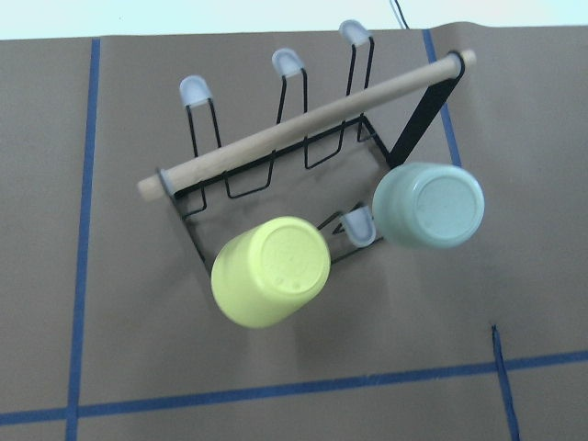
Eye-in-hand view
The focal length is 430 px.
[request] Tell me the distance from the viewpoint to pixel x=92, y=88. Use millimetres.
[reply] Somewhere near 479 mm.
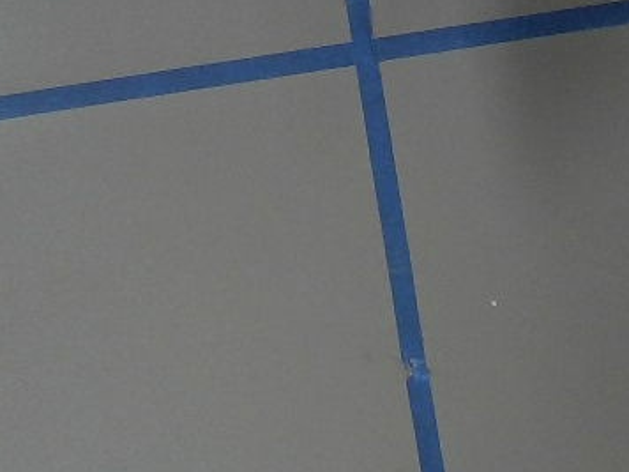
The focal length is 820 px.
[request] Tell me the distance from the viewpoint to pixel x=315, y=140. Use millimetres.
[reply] Somewhere near 351 mm.
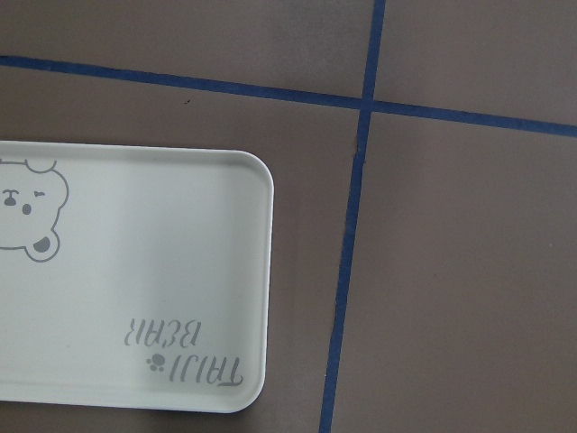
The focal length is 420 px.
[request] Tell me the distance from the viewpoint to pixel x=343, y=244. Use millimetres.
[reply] Somewhere near 369 mm.
